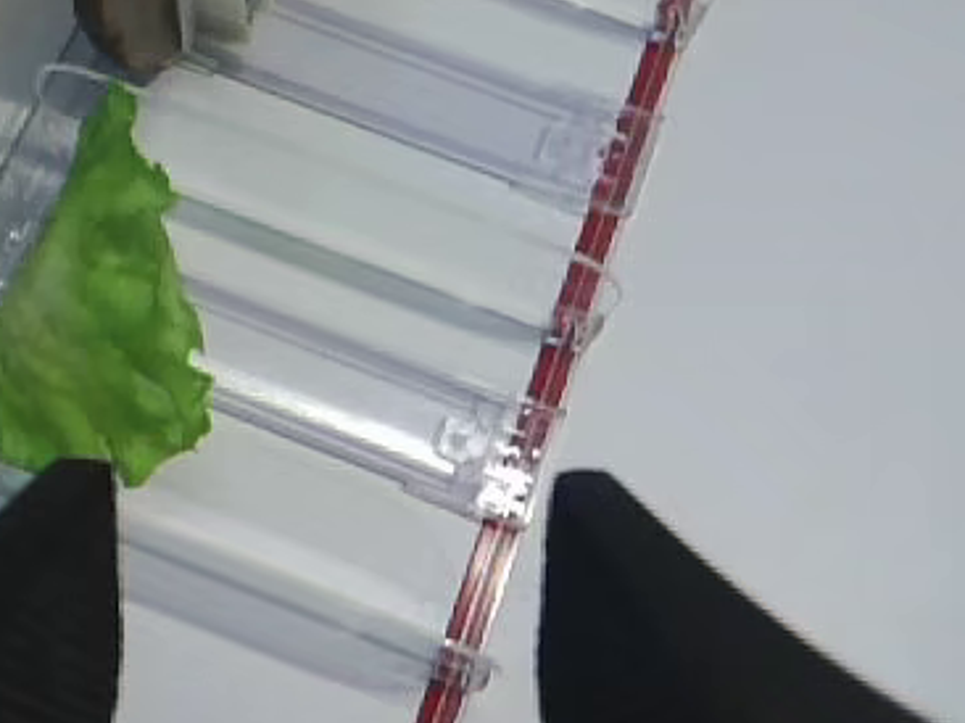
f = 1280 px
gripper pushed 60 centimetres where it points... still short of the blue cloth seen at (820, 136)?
I can't answer that: there isn't a blue cloth in the photo.

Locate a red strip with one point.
(552, 389)

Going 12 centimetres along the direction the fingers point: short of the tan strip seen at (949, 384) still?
I can't tell, because I don't see any tan strip.

